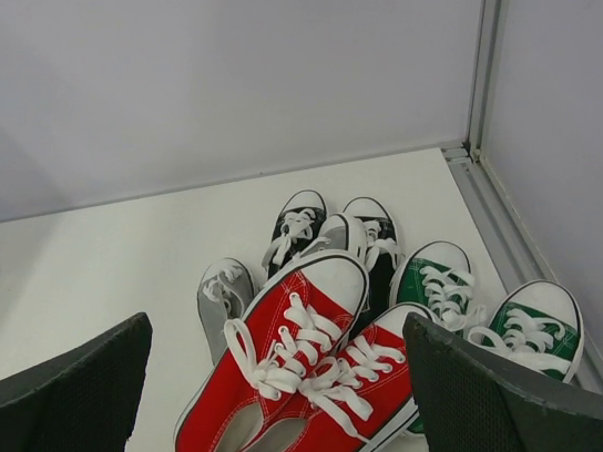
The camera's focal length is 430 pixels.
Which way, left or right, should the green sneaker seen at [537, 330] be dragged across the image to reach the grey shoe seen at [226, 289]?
Left.
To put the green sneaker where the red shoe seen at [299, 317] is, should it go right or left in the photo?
Left.
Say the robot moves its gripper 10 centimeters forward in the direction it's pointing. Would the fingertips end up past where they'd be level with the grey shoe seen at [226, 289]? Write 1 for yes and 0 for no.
0
